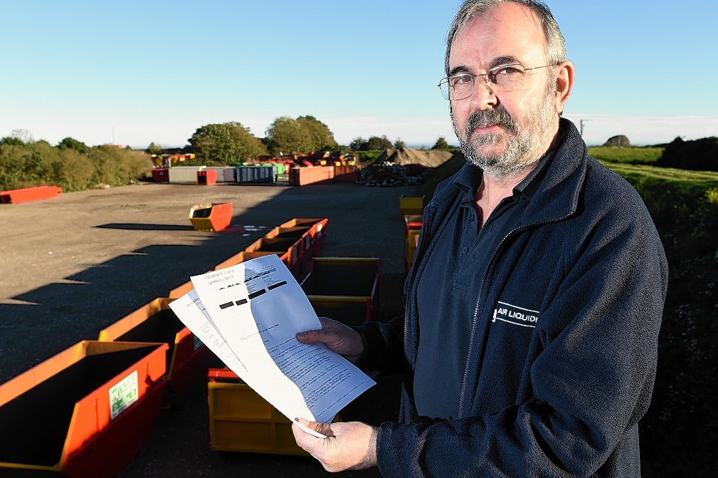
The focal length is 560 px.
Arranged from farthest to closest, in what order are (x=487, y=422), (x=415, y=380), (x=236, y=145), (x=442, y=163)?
1. (x=236, y=145)
2. (x=442, y=163)
3. (x=415, y=380)
4. (x=487, y=422)

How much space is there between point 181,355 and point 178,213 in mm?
20911

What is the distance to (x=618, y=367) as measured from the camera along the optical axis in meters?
1.47

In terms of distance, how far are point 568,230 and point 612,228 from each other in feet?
0.36

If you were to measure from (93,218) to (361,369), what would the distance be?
26070 millimetres

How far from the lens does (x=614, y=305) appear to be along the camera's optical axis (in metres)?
1.49

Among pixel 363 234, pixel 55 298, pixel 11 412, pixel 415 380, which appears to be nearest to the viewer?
pixel 415 380

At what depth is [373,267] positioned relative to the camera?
11394 mm

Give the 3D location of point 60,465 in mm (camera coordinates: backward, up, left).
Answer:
(-4798, -2042, 2689)

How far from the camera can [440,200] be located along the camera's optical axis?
92.6 inches

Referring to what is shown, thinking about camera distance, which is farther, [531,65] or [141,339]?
[141,339]

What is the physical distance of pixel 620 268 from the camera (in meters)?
1.50

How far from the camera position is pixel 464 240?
2086mm

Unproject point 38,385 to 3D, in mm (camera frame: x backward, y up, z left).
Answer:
(-6015, -1654, 3636)

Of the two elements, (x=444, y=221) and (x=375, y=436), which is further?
(x=444, y=221)

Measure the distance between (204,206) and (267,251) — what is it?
10.8 m

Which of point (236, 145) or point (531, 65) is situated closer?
point (531, 65)

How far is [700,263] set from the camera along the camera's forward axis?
29.3 feet

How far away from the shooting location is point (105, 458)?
5490mm

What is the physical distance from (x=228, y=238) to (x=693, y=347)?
15575 mm

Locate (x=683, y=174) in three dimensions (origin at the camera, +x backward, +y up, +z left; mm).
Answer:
(-13824, 1521, -7600)

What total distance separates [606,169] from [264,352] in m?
1.26

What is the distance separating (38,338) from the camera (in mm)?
9581
